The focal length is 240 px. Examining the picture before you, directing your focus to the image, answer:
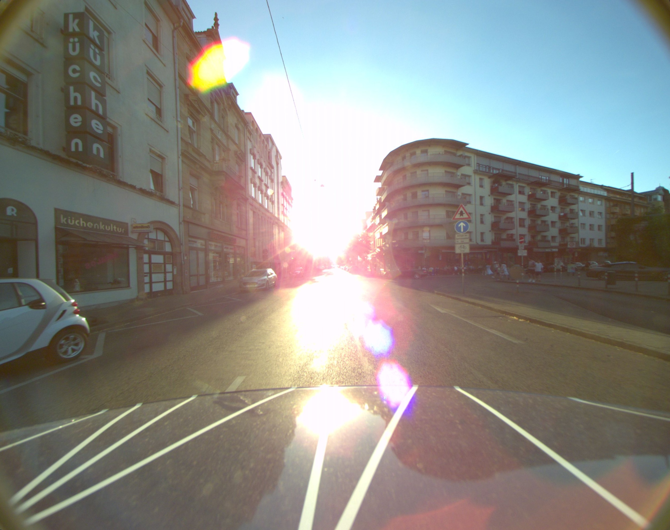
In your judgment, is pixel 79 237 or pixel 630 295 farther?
pixel 630 295

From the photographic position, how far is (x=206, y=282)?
16.6 meters

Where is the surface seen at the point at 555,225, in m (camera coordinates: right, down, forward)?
(42.28, -8.09, 45.33)

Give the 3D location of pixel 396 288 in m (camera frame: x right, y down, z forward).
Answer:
(4.02, 1.42, 15.78)

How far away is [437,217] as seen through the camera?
3241 centimetres

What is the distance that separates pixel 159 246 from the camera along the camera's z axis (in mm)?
12589

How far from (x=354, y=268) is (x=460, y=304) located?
4469 cm

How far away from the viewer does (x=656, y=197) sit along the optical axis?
6356cm

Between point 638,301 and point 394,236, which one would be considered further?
point 394,236

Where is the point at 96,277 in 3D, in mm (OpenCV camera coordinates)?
(-10343, 422, 10128)

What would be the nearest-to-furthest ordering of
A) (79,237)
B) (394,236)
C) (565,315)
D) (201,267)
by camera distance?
(565,315) → (79,237) → (201,267) → (394,236)

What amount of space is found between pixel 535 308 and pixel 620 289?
9829 millimetres

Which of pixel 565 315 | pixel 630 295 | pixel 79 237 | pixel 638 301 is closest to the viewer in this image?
pixel 565 315

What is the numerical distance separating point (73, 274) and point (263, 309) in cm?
881

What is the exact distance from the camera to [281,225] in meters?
39.7

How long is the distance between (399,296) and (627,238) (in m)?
22.6

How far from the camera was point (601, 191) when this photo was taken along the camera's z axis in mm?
53268

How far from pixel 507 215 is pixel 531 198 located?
703 centimetres

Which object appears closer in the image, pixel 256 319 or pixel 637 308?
pixel 256 319

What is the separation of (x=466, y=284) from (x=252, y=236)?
21525 mm

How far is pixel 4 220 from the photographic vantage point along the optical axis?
6959mm

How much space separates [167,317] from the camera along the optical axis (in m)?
8.76

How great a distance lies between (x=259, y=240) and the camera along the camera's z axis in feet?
93.2
